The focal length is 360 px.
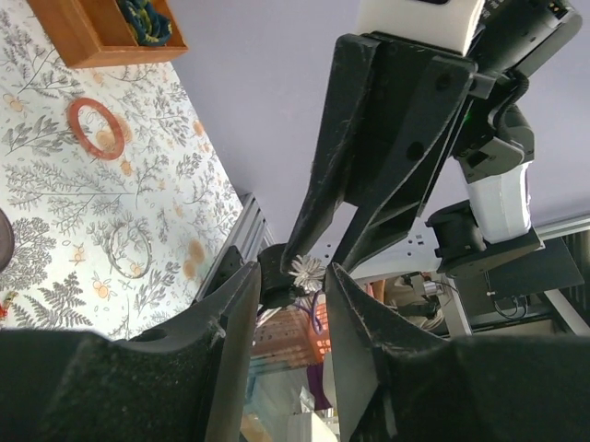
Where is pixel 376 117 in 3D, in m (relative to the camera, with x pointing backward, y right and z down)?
(-0.193, 0.043, -0.059)

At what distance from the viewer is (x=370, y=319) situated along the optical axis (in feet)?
0.289

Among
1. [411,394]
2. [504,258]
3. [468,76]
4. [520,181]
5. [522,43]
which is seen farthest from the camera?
[504,258]

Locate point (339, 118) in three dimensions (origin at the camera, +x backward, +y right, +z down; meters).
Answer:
(-0.184, 0.022, -0.055)

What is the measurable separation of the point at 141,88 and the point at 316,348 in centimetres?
67.8

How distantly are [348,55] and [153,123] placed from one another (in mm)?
445

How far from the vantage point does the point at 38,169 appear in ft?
1.099

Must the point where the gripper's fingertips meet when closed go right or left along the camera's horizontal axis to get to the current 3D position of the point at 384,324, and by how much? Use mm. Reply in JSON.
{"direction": "right", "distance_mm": 24}

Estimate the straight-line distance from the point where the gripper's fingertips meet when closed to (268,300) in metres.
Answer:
0.387

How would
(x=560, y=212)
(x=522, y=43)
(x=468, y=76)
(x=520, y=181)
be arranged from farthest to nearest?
1. (x=560, y=212)
2. (x=520, y=181)
3. (x=522, y=43)
4. (x=468, y=76)

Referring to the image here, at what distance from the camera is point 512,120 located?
0.276 meters

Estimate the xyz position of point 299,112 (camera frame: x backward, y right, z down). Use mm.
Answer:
(-745, 4, -236)

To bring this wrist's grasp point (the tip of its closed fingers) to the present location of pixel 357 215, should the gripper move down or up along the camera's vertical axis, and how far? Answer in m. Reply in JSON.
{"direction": "up", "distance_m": 0.024}

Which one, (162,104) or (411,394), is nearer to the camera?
(411,394)

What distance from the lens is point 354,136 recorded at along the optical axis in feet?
0.637

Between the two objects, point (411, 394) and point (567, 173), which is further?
point (567, 173)

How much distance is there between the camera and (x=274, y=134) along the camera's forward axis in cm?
77.2

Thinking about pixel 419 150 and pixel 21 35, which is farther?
pixel 21 35

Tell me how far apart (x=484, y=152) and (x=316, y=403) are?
69.2 cm

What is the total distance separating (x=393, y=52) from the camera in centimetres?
17.8

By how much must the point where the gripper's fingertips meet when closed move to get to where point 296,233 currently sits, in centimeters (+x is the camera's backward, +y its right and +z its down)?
(-3.2, 0.3, -1.5)

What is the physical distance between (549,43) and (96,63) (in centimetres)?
46.5

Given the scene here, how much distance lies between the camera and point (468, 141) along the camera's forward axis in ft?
0.908

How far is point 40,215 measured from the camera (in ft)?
1.060

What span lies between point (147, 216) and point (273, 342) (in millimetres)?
511

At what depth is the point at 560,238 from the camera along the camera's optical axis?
34.21 inches

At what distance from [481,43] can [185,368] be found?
9.88 inches
